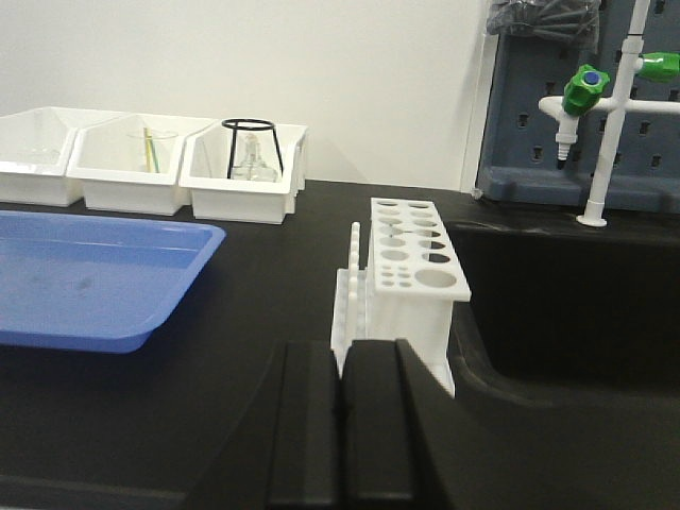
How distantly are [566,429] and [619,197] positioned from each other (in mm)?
600

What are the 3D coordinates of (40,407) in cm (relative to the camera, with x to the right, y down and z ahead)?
(-21.2, 12.0, 37.9)

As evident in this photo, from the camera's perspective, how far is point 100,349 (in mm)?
426

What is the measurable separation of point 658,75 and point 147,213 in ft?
2.478

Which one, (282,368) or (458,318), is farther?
(458,318)

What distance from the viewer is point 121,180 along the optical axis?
73.1 cm

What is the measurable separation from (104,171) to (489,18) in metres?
0.618

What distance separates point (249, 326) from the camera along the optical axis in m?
0.494

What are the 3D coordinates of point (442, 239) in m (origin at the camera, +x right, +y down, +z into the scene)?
(0.093, 0.000, 0.467)

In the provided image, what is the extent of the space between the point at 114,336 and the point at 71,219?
11.46 inches

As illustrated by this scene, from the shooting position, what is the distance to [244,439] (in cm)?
8.3

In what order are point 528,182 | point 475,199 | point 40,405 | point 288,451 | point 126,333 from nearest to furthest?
point 288,451 < point 40,405 < point 126,333 < point 528,182 < point 475,199

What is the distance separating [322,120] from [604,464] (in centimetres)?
74.7

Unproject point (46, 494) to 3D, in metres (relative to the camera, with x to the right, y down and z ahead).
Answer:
(-0.176, 0.154, 0.320)

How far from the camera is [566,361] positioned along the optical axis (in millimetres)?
854

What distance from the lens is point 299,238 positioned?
71.6cm

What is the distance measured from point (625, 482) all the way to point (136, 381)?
0.352 meters

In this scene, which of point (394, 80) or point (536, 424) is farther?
point (394, 80)

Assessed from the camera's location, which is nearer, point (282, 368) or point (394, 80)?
point (282, 368)

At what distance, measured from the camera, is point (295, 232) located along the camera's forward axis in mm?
737

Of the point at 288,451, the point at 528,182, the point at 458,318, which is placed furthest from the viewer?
the point at 528,182

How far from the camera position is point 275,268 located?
0.621 metres

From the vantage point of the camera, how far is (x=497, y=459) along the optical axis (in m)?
0.075
